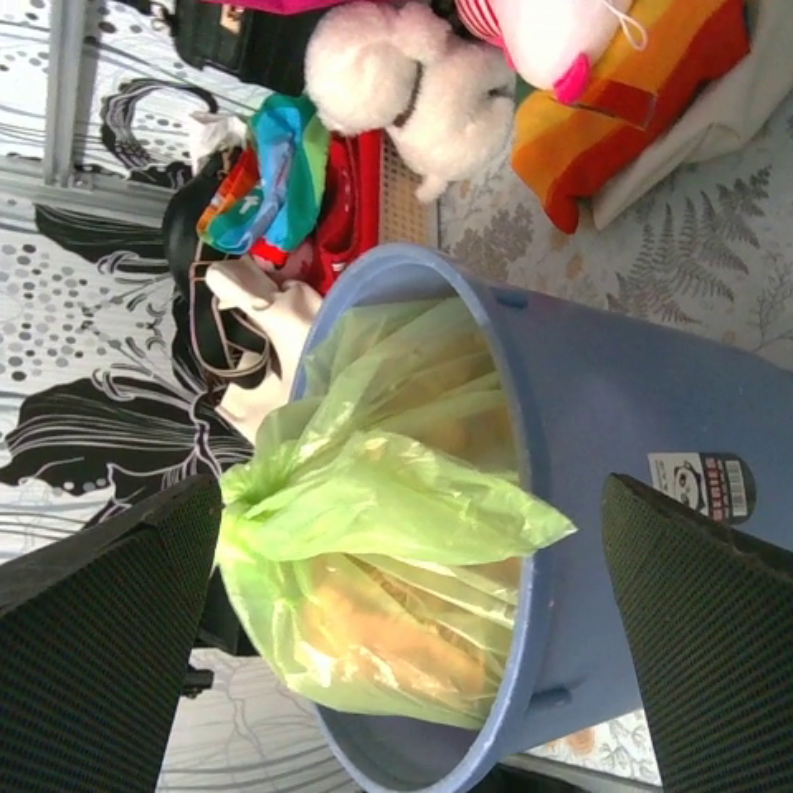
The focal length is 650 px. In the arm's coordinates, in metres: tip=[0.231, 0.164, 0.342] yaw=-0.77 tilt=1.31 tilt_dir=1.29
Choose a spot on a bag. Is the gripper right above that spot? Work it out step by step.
Bag: at (382, 524)
Spot straight below the gripper: right of the image
Error right in the image: about -0.067 m
Error up in the image: about -0.011 m
Image right, in the arm's axes = (cos(yaw), sin(yaw)) = (cos(-0.77), sin(-0.77)) = (0.718, -0.696)
Image up, in the arm's axes = (-sin(yaw), cos(yaw)) = (0.696, 0.718)
Move = error right * image right + error up * image up = -0.067 * (0.718, -0.696) + (-0.011) * (0.696, 0.718) = (-0.056, 0.039) m
New position = tip + move = (0.231, 0.164) + (-0.056, 0.039) = (0.175, 0.203) m
Length of the move = sqrt((-0.056)^2 + 0.039^2) = 0.068 m
Lined up (within 0.02 m)? 0.068 >= 0.02, so no
